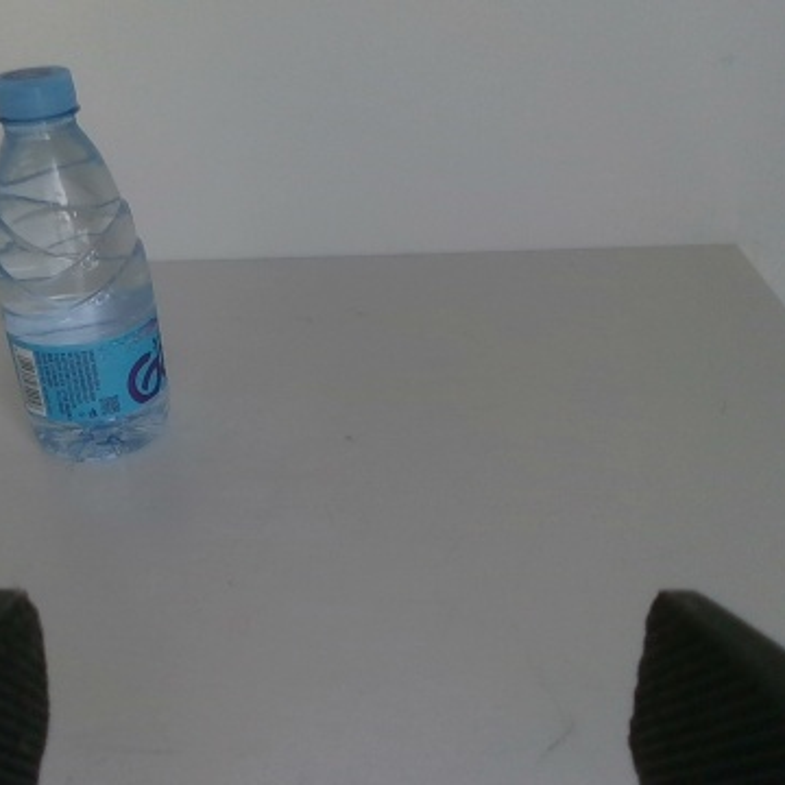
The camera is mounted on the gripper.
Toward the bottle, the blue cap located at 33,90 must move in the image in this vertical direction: down.
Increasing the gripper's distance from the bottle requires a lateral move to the right.
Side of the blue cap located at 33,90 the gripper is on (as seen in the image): right
